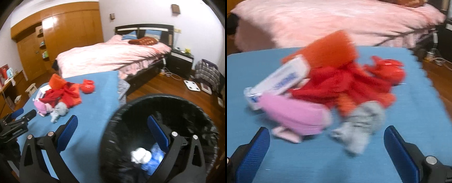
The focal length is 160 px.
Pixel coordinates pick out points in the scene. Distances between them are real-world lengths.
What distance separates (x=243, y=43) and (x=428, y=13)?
172.6cm

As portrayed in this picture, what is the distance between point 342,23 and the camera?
0.67m

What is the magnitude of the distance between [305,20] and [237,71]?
371 millimetres

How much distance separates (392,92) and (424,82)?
10.9 cm

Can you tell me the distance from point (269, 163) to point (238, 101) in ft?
0.51

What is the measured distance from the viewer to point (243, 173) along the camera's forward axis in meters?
0.06

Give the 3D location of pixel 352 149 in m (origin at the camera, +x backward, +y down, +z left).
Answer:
(-0.193, 0.073, -0.017)

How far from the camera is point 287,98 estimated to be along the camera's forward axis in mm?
201

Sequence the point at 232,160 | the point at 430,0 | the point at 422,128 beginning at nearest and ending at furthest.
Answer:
the point at 232,160 → the point at 422,128 → the point at 430,0

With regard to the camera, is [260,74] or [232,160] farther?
[260,74]

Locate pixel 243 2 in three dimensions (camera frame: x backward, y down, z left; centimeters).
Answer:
(-119.5, -88.1, 93.8)

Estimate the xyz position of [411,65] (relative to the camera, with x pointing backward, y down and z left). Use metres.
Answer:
(-0.402, -0.069, -0.196)

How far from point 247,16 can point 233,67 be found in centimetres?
68.9

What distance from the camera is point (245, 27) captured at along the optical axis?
3.269 ft

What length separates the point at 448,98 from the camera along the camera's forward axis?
1049 mm

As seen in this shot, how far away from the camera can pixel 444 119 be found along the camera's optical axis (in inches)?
9.79

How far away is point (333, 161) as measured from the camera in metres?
0.19

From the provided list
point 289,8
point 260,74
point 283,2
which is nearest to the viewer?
point 260,74

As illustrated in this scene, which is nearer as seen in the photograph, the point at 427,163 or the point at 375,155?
the point at 427,163

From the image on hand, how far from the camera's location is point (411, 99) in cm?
29.0

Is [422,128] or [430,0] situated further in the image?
[430,0]

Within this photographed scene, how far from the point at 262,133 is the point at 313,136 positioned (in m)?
0.13

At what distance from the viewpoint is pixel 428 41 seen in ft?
4.34
